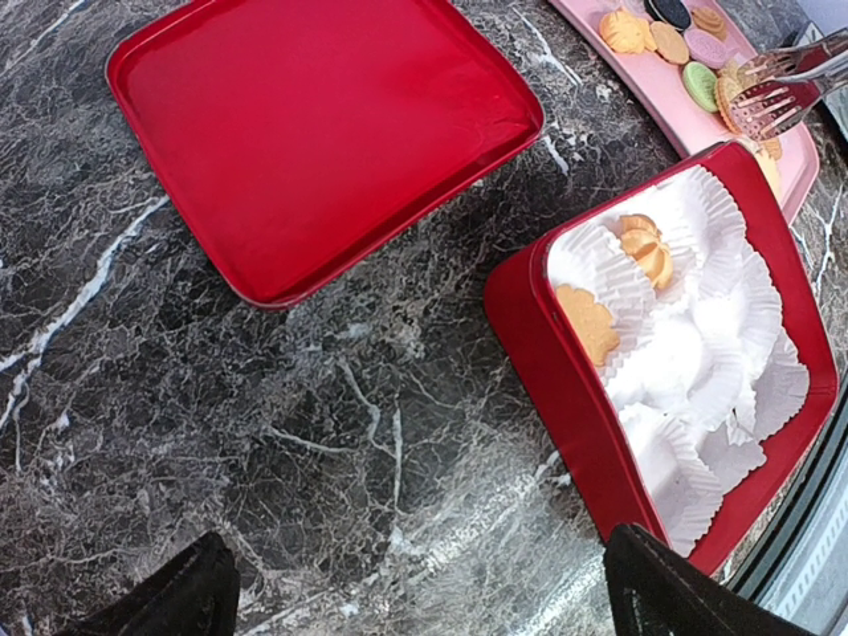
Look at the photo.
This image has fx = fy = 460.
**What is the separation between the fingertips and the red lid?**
The separation between the fingertips and the red lid measures 0.198 m.

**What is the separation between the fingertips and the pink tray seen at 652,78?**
The separation between the fingertips and the pink tray seen at 652,78 measures 0.334 m.

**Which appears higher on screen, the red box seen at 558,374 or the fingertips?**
The red box seen at 558,374 is higher in the image.

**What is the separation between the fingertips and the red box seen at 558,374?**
The separation between the fingertips and the red box seen at 558,374 measures 0.108 m.

